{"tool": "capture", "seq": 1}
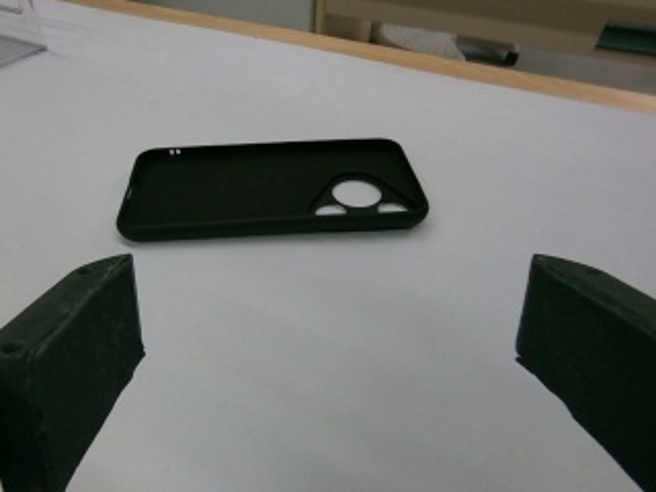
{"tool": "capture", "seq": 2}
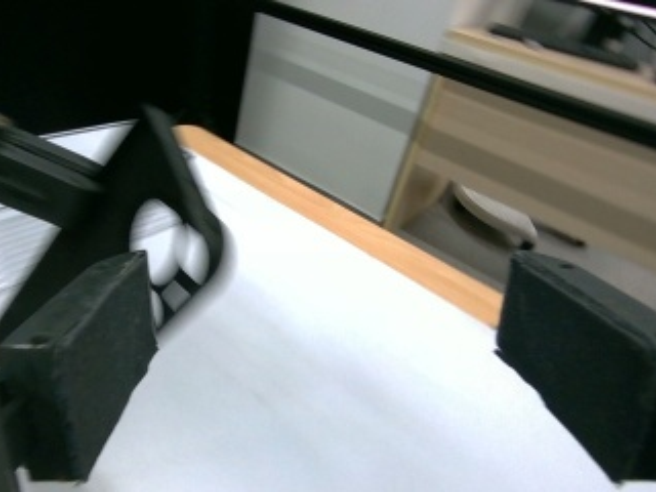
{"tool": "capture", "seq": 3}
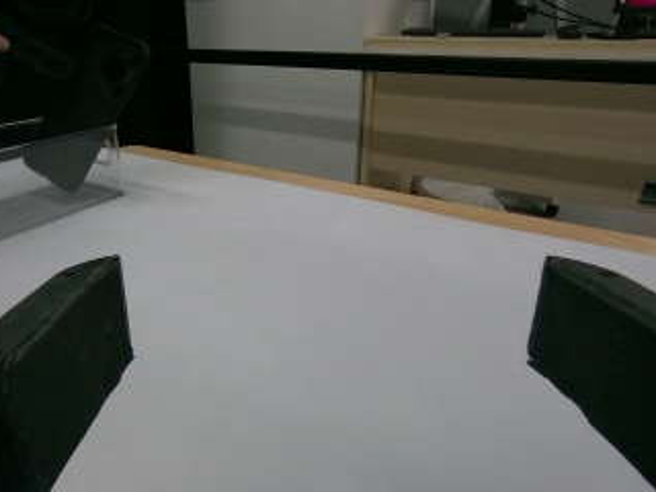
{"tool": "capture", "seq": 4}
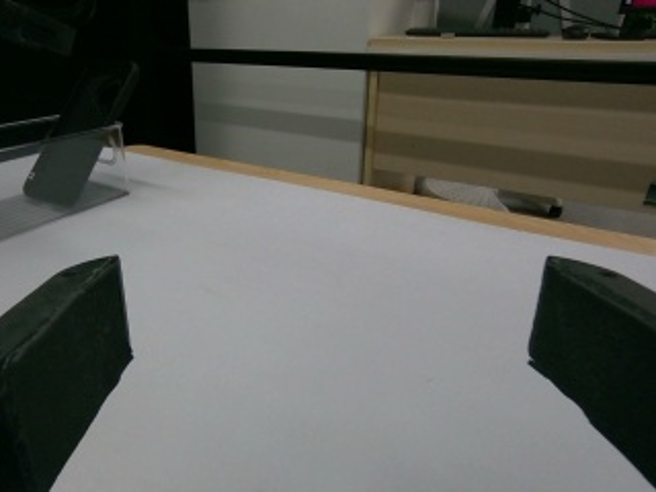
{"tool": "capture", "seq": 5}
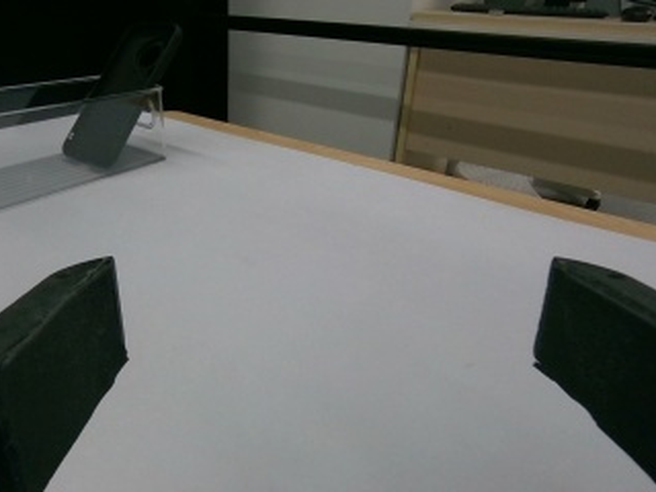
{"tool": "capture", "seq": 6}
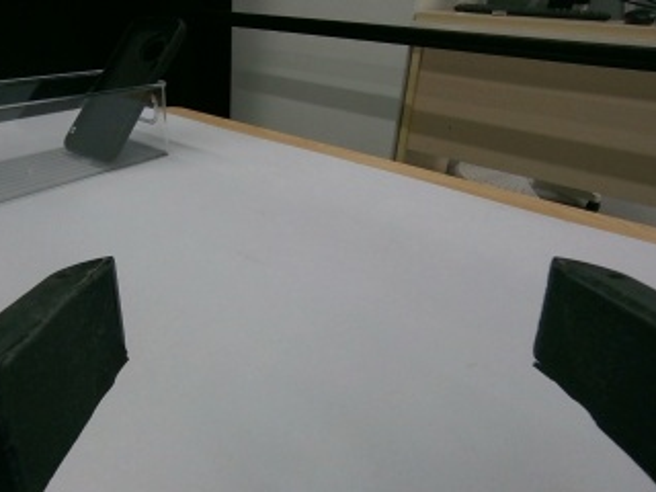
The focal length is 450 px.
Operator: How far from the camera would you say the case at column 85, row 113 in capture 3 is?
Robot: 434 millimetres
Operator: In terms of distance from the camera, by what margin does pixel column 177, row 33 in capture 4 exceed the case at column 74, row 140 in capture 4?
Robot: 1132 millimetres
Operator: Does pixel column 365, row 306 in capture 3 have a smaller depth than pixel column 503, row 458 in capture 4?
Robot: no
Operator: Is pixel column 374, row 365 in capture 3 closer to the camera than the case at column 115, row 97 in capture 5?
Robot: yes
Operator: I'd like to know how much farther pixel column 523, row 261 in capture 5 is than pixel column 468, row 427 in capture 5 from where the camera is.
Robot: 127 millimetres
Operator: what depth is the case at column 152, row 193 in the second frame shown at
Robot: 160 millimetres
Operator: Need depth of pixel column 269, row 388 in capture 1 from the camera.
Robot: 174 millimetres
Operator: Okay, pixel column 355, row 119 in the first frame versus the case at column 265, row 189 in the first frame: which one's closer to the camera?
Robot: the case at column 265, row 189 in the first frame
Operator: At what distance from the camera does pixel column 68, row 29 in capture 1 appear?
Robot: 444 millimetres
